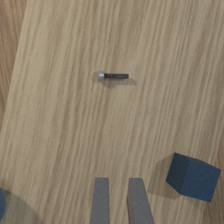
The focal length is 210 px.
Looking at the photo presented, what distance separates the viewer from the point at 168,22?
0.329 m

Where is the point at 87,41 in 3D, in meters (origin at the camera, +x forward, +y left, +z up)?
(0.311, 0.036, 0.104)

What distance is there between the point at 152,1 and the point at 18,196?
0.355m

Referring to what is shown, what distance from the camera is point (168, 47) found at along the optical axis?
33.1 cm

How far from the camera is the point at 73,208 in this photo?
0.320 meters

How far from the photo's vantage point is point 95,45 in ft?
1.027

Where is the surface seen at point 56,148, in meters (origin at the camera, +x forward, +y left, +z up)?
(0.312, 0.083, -0.055)

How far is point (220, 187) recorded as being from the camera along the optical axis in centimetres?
35.9

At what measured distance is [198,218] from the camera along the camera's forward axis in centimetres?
35.4

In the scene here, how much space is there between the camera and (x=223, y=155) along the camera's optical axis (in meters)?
0.357

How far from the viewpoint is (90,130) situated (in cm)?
31.8

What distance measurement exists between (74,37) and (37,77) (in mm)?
79

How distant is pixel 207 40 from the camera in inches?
13.44

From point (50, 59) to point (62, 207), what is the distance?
0.726ft

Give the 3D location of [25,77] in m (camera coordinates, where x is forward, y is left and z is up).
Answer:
(0.299, 0.125, 0.050)
